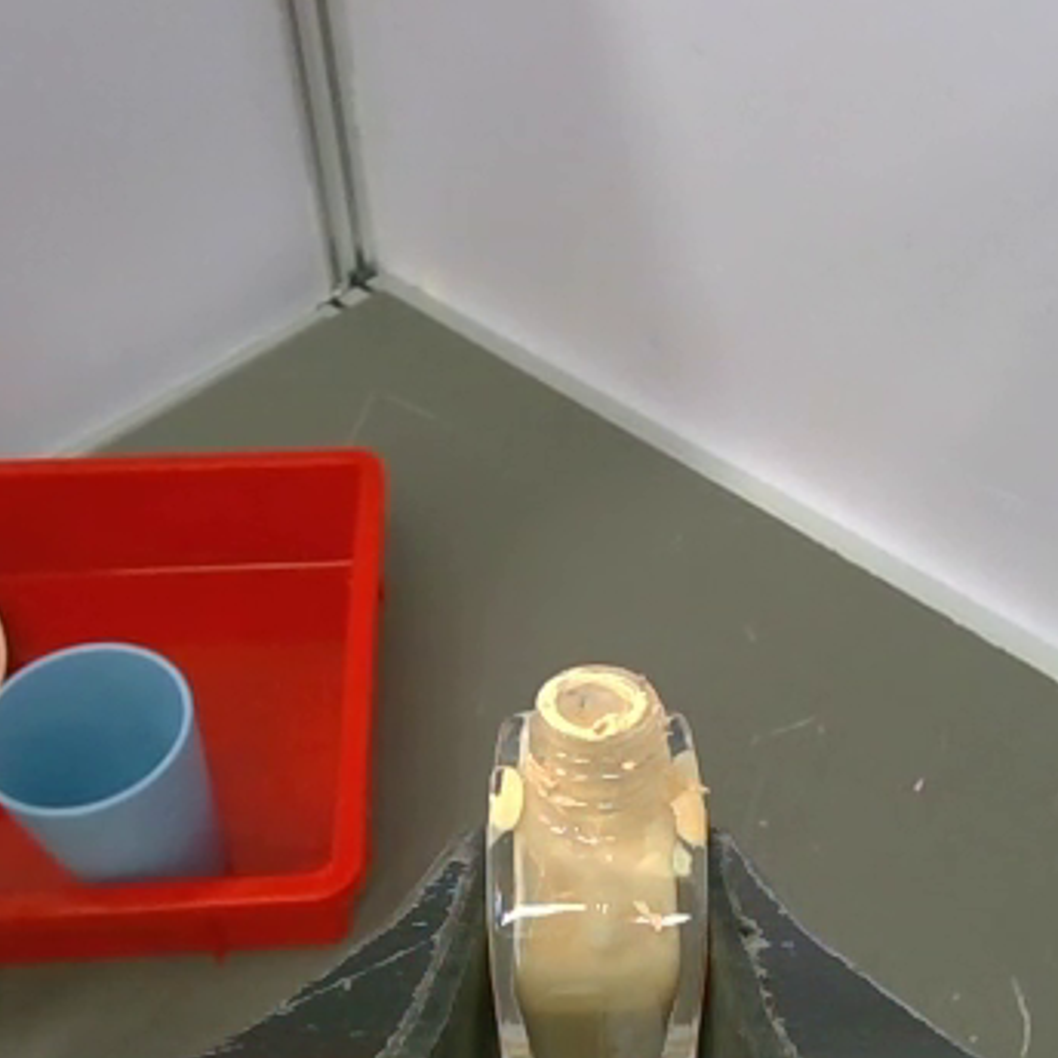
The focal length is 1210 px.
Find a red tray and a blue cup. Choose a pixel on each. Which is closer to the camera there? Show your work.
Red tray: at (238, 564), depth ≈ 73.1 cm
Blue cup: at (87, 748), depth ≈ 54.2 cm
Depths: 54.2 < 73.1
Closer: blue cup
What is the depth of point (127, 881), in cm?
52.6
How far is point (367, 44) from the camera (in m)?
0.828
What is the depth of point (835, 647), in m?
0.718
